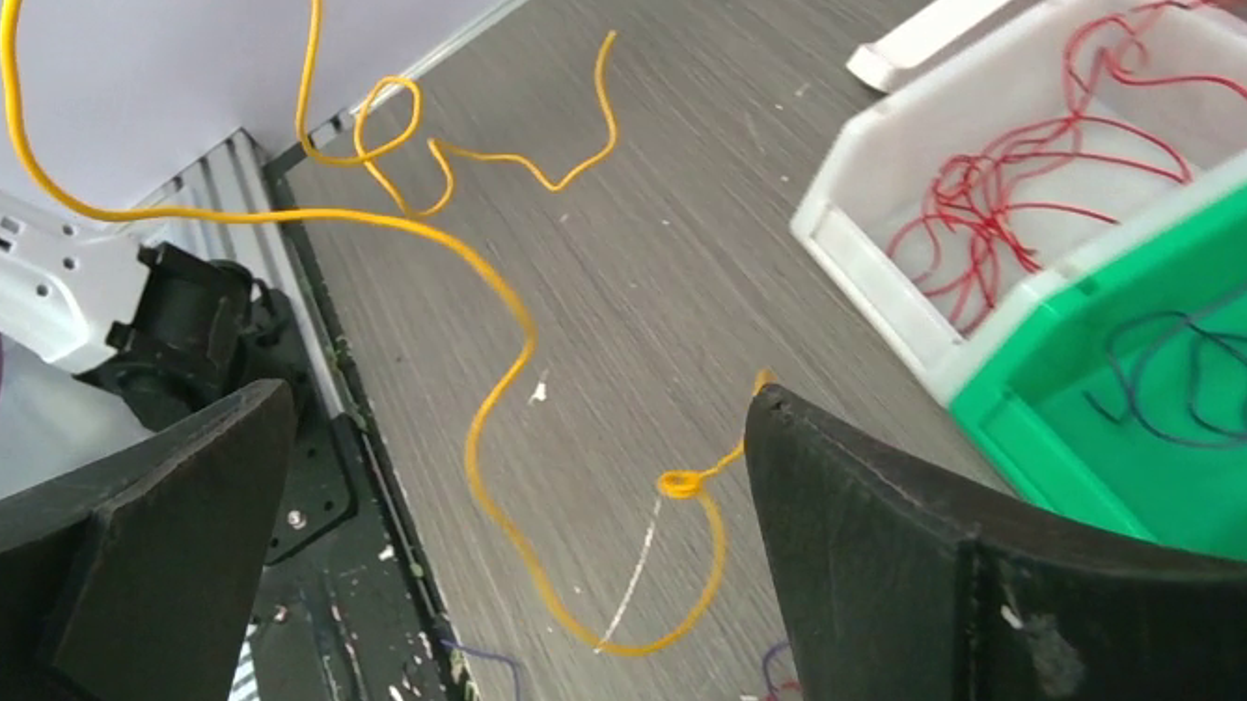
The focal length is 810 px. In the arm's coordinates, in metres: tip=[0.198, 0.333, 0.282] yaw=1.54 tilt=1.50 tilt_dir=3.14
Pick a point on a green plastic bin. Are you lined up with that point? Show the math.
Green plastic bin: pixel (1233, 504)
Spot straight below the gripper: (755, 667)
Error right in the picture ≈ 0.192 m
Error up in the picture ≈ 0.041 m
Picture right, in the arm's axes = (cos(yaw), sin(yaw)) = (cos(1.54), sin(1.54)) = (0.031, 1.000)
Picture up, in the arm's axes = (-sin(yaw), cos(yaw)) = (-1.000, 0.031)
Move = error right × picture right + error up × picture up = 0.192 × (0.031, 1.000) + 0.041 × (-1.000, 0.031) = (-0.035, 0.193) m
Goal = tip + move = (0.198, 0.333) + (-0.035, 0.193) = (0.163, 0.526) m
Length of the move = √((-0.035)² + 0.193²) = 0.196 m
Lined up (within 0.02 m)? 0.196 ≥ 0.02, so no
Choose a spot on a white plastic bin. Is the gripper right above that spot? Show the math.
White plastic bin: pixel (996, 90)
Spot straight below the gripper: (755, 667)
Error right in the picture ≈ 0.165 m
Error up in the picture ≈ 0.233 m
Picture right, in the arm's axes = (cos(yaw), sin(yaw)) = (cos(1.54), sin(1.54)) = (0.031, 1.000)
Picture up, in the arm's axes = (-sin(yaw), cos(yaw)) = (-1.000, 0.031)
Move = error right × picture right + error up × picture up = 0.165 × (0.031, 1.000) + 0.233 × (-1.000, 0.031) = (-0.228, 0.172) m
Goal = tip + move = (0.198, 0.333) + (-0.228, 0.172) = (-0.030, 0.505) m
Length of the move = √((-0.228)² + 0.172²) = 0.286 m
Lined up (within 0.02 m)? 0.286 ≥ 0.02, so no
